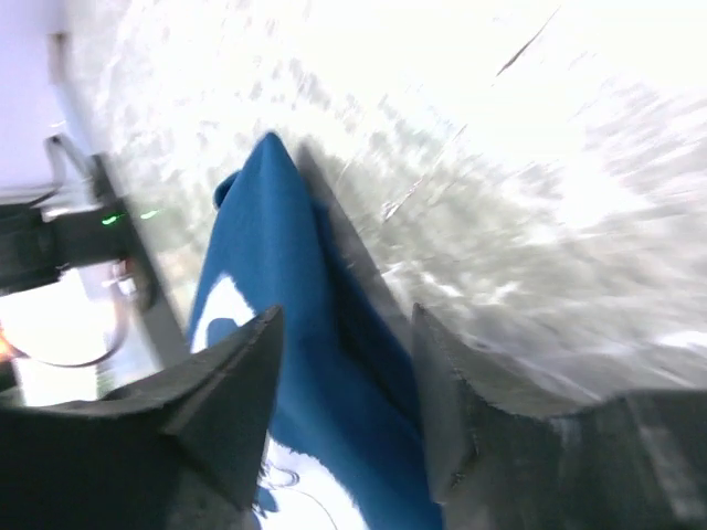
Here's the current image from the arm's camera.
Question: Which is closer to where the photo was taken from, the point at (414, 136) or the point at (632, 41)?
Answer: the point at (632, 41)

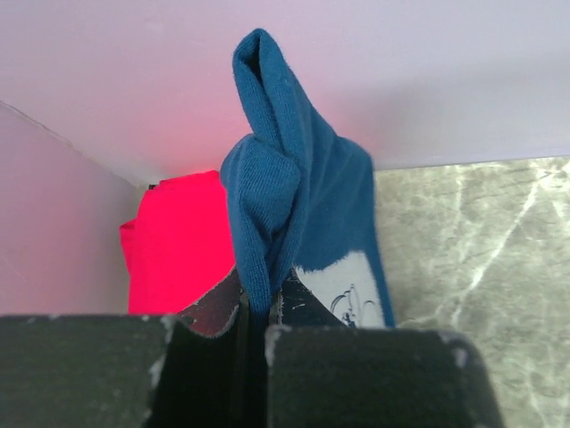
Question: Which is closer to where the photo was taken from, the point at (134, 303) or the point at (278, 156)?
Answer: the point at (278, 156)

